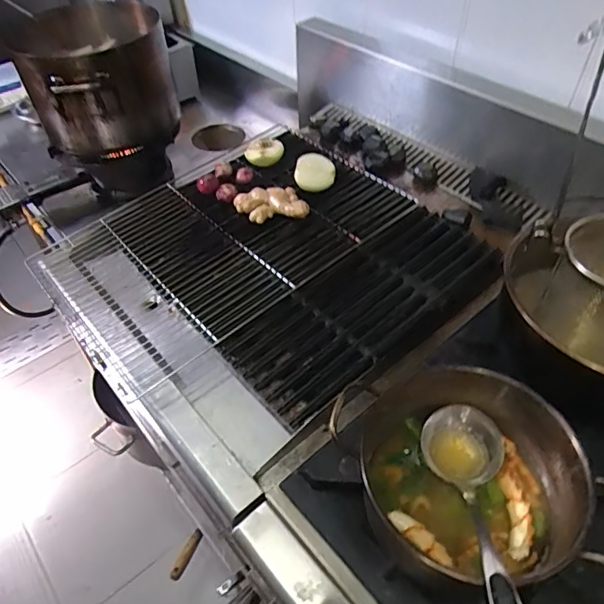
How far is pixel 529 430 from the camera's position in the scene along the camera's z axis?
0.54 metres

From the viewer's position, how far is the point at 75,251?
0.92 meters

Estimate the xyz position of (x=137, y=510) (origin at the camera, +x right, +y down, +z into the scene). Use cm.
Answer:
(-47.1, 59.5, 139.0)

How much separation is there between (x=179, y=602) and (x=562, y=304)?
3.915 feet

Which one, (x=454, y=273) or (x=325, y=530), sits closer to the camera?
(x=325, y=530)

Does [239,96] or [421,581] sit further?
[239,96]

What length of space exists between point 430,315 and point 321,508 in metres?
0.33

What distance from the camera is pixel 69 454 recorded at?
61.70 inches

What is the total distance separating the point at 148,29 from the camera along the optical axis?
105.2cm

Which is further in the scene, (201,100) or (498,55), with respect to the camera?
(201,100)

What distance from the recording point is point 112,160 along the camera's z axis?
1.15 metres

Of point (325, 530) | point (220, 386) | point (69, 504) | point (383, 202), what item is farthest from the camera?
point (69, 504)

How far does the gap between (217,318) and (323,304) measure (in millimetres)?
167

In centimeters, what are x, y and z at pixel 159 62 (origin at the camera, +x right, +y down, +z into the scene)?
(-31.9, -53.6, 108.8)

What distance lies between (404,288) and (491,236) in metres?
0.20

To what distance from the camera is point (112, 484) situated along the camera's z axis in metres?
1.42

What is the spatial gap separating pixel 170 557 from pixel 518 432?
1123 millimetres

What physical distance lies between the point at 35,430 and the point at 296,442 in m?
1.34

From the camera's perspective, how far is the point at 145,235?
0.94 m

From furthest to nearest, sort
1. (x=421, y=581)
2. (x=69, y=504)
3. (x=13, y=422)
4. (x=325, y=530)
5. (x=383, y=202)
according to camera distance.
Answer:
(x=13, y=422) → (x=69, y=504) → (x=383, y=202) → (x=325, y=530) → (x=421, y=581)

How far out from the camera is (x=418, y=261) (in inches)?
31.60

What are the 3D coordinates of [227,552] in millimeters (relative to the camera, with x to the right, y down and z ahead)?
(-183, 612, 1190)

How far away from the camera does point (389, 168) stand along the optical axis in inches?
39.54
